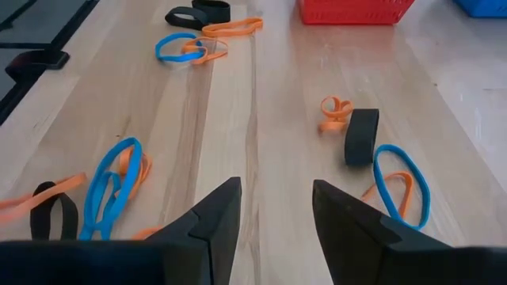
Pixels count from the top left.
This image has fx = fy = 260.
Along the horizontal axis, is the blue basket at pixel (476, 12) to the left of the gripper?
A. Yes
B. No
B. No

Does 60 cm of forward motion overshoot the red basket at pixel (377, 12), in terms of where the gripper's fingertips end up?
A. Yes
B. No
A. Yes

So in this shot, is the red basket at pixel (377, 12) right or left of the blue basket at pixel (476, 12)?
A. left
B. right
A. left

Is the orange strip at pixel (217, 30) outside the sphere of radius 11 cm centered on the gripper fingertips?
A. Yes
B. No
A. Yes

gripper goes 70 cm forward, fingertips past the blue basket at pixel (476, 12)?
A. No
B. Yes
B. Yes

